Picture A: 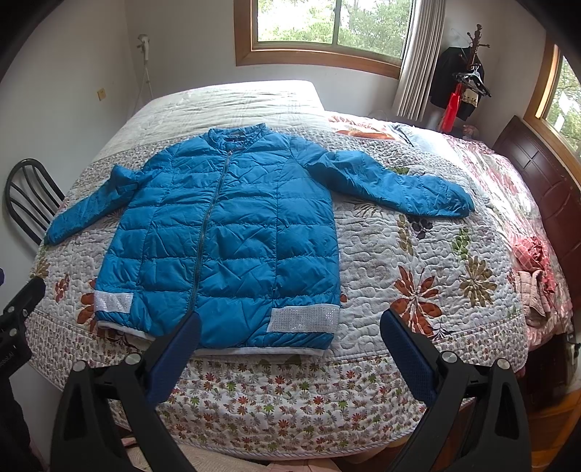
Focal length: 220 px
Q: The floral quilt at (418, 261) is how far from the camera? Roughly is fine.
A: about 36 cm
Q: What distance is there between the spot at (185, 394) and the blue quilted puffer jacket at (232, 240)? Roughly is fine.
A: about 24 cm
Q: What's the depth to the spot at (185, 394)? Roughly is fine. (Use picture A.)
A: about 22 cm
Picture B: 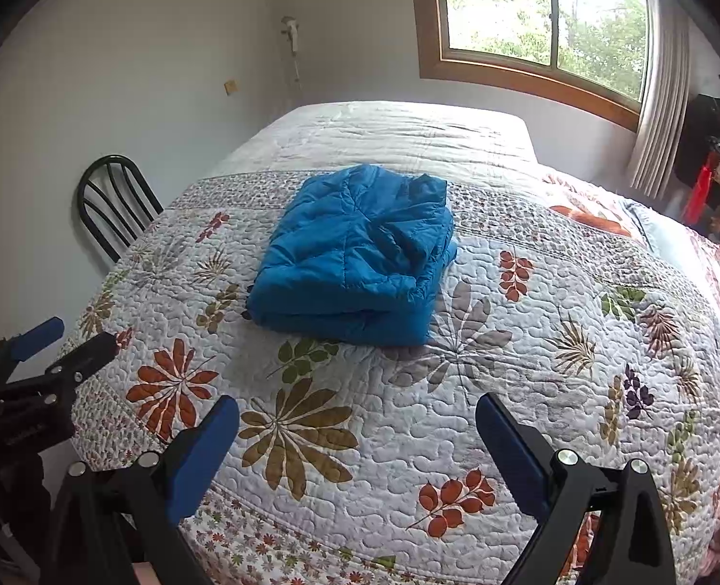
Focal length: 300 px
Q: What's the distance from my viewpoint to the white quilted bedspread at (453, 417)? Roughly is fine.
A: about 28 cm
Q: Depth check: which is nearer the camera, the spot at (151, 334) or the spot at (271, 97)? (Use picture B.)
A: the spot at (151, 334)
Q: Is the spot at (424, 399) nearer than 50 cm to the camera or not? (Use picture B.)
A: yes
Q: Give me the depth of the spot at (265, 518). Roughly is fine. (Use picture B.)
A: about 23 cm
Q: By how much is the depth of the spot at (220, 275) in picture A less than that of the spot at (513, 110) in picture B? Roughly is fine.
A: 99 cm
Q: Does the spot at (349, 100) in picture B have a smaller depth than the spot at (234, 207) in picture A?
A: no
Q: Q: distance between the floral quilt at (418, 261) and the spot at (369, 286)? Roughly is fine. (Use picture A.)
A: about 13 cm
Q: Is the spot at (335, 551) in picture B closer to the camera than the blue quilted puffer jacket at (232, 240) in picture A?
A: yes
